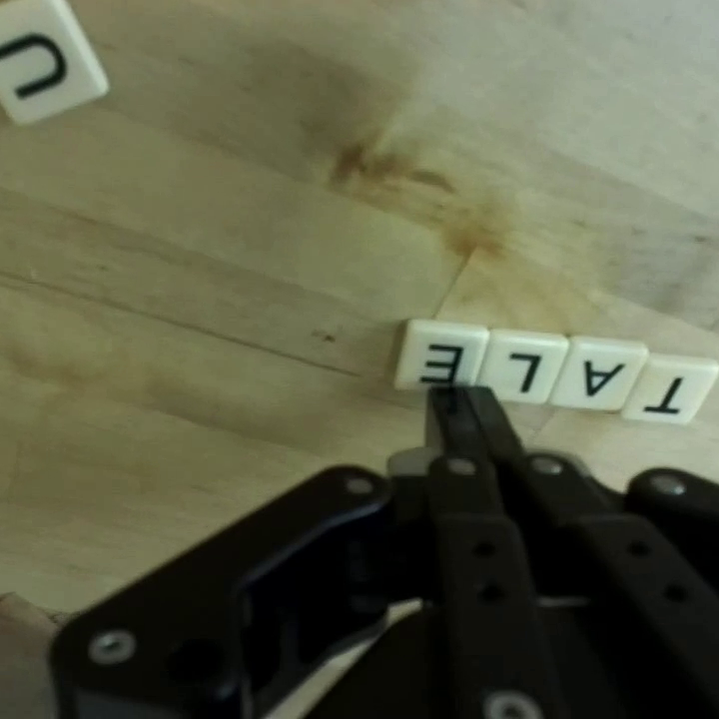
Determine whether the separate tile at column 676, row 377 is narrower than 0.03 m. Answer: yep
